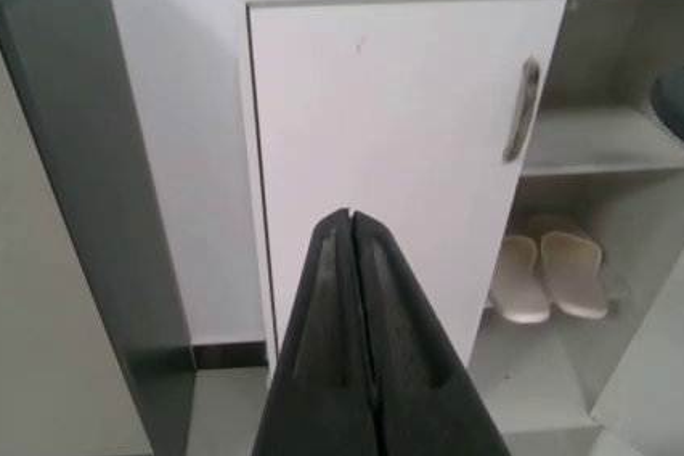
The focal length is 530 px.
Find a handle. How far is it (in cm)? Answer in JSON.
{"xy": [532, 69], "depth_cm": 40.0}
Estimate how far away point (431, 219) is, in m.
0.490
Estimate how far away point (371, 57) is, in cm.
38.7
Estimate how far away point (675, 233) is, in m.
0.575
